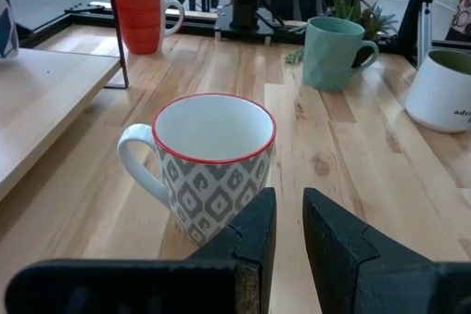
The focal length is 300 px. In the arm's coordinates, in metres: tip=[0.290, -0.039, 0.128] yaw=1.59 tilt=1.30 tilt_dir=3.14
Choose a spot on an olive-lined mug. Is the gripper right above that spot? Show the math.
Olive-lined mug: pixel (453, 90)
Where the gripper would land: below the picture
Error right in the picture ~ 0.239 m
Error up in the picture ~ 0.282 m
Picture right, in the arm's axes = (cos(yaw), sin(yaw)) = (cos(1.59), sin(1.59)) = (-0.019, 1.000)
Picture up, in the arm's axes = (-sin(yaw), cos(yaw)) = (-1.000, -0.019)
Move = error right * picture right + error up * picture up = 0.239 * (-0.019, 1.000) + 0.282 * (-1.000, -0.019) = (-0.287, 0.234) m
Target = tip + move = (0.290, -0.039) + (-0.287, 0.234) = (0.003, 0.195) m
Distance to move = sqrt((-0.287)**2 + 0.234**2) = 0.370 m
Lined up (within 0.02 m)? 0.370 >= 0.02, so no
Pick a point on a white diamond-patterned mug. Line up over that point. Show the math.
White diamond-patterned mug: pixel (213, 164)
Where the gripper would land: below the picture
Error right in the picture ~ -0.038 m
Error up in the picture ~ 0.060 m
Picture right, in the arm's axes = (cos(yaw), sin(yaw)) = (cos(1.59), sin(1.59)) = (-0.019, 1.000)
Picture up, in the arm's axes = (-sin(yaw), cos(yaw)) = (-1.000, -0.019)
Move = error right * picture right + error up * picture up = -0.038 * (-0.019, 1.000) + 0.060 * (-1.000, -0.019) = (-0.059, -0.039) m
Target = tip + move = (0.290, -0.039) + (-0.059, -0.039) = (0.231, -0.078) m
Distance to move = sqrt((-0.059)**2 + (-0.039)**2) = 0.071 m
Lined up before moving (within 0.02 m)? 0.071 >= 0.02, so no
